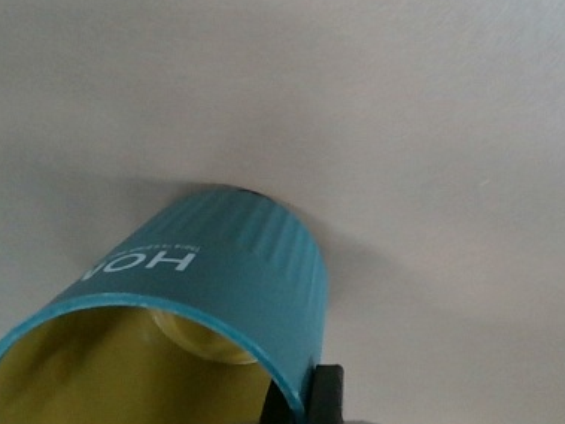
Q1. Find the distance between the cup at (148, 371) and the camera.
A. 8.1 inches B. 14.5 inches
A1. A. 8.1 inches

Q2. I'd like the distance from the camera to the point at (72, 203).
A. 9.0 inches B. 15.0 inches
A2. A. 9.0 inches

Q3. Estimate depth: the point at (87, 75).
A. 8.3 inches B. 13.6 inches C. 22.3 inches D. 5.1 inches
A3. A. 8.3 inches

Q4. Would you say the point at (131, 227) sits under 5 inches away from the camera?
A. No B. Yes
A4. A. No

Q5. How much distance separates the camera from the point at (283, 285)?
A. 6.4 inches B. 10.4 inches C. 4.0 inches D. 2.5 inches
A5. A. 6.4 inches

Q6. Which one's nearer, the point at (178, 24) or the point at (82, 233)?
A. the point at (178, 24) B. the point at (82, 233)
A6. A. the point at (178, 24)

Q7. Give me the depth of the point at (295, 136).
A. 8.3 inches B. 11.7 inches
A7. A. 8.3 inches

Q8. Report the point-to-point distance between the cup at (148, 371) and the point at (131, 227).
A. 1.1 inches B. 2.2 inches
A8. B. 2.2 inches

